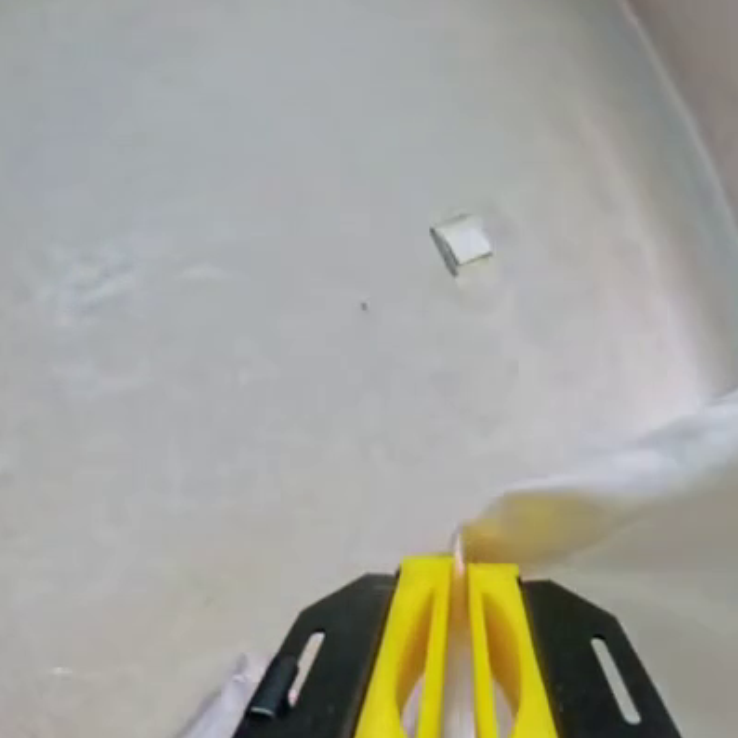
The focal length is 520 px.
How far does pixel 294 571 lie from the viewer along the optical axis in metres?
0.930

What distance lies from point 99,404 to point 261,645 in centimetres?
52.1

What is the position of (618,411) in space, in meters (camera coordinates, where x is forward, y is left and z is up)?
(1.309, -0.659, -0.086)

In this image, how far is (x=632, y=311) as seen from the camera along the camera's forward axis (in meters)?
1.395

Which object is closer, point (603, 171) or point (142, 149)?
point (142, 149)

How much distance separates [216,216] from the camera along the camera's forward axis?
1.006 meters

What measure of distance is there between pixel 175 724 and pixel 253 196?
0.996m

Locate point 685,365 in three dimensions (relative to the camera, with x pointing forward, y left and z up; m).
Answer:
(1.461, -0.959, 0.066)

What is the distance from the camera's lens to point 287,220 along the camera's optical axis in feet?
3.465

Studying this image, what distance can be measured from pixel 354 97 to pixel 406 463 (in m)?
0.825

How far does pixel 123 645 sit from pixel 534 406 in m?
1.002

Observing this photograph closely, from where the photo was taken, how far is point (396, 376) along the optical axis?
1.082m

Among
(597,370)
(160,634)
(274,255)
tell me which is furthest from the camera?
(597,370)

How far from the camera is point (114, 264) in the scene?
92.4cm

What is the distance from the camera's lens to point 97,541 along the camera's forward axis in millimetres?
820

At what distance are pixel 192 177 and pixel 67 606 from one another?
79.8cm

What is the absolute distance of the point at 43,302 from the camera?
86.6cm

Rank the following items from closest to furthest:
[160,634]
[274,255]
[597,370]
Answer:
[160,634]
[274,255]
[597,370]

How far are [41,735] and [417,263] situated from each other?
1173 millimetres

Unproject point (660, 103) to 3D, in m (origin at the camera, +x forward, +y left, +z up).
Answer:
(1.626, -0.943, 1.017)

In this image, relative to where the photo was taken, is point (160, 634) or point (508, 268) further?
point (508, 268)

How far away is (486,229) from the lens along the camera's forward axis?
1233 mm

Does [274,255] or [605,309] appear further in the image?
[605,309]
